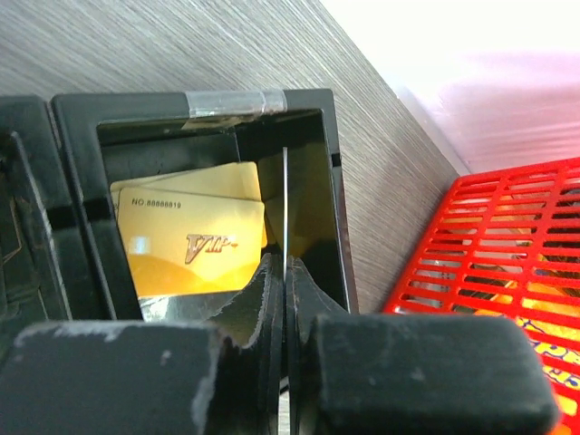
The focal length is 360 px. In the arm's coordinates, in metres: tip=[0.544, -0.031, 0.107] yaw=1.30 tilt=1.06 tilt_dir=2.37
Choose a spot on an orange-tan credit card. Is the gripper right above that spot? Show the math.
Orange-tan credit card: pixel (190, 244)
Going straight down, the gripper lands at: (207, 251)
Error right in the image: about -0.011 m
Error up in the image: about 0.004 m
Image right, in the arm's axes = (cos(yaw), sin(yaw)) = (cos(1.30), sin(1.30)) = (0.267, 0.964)
Image up, in the arm's axes = (-sin(yaw), cos(yaw)) = (-0.964, 0.267)
Move = error right * image right + error up * image up = -0.011 * (0.267, 0.964) + 0.004 * (-0.964, 0.267) = (-0.007, -0.010) m
Target = tip + move = (0.544, -0.031) + (-0.007, -0.010) = (0.537, -0.041) m
Length of the move = sqrt((-0.007)^2 + (-0.010)^2) = 0.012 m
Lined up (within 0.02 m)? 0.012 < 0.02, so yes
